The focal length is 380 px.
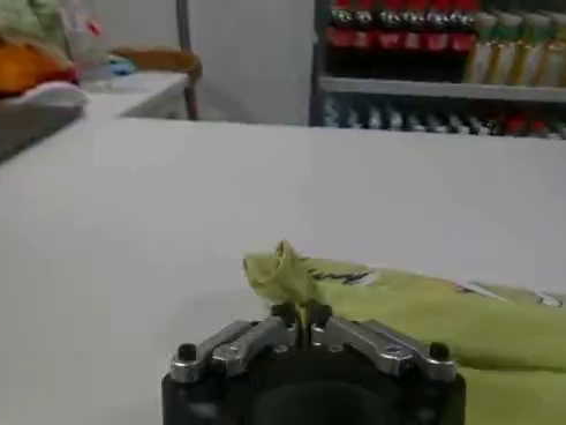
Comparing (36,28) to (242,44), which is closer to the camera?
(36,28)

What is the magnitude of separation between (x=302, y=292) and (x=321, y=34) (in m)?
1.038

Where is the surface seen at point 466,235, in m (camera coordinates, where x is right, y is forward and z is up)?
(0.164, 0.341, -0.020)

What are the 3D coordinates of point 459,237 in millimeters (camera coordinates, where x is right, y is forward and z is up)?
(156, 338, -22)

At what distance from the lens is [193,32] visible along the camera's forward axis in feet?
5.822

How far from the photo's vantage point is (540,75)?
1192 mm

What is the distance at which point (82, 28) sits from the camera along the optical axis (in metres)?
0.720

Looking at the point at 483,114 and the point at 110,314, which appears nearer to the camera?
the point at 110,314

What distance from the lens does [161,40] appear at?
180.7cm

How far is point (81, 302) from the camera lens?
0.259m

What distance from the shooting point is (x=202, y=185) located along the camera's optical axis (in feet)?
1.372

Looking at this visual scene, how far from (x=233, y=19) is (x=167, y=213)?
1614 millimetres

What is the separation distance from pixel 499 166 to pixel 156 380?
459mm

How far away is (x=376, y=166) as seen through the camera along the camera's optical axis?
0.468 metres

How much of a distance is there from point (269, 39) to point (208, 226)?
160.1cm

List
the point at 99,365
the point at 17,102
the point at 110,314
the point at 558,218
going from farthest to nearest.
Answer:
the point at 17,102, the point at 558,218, the point at 110,314, the point at 99,365

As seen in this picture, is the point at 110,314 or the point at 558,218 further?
the point at 558,218

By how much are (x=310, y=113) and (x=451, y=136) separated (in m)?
0.703

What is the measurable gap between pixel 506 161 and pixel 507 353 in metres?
0.346

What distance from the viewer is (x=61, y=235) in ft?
1.083

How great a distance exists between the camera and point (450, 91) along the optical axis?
1212 millimetres

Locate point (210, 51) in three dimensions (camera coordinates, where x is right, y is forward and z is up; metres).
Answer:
(-0.345, 1.802, 0.762)

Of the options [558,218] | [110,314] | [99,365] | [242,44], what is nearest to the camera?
[99,365]
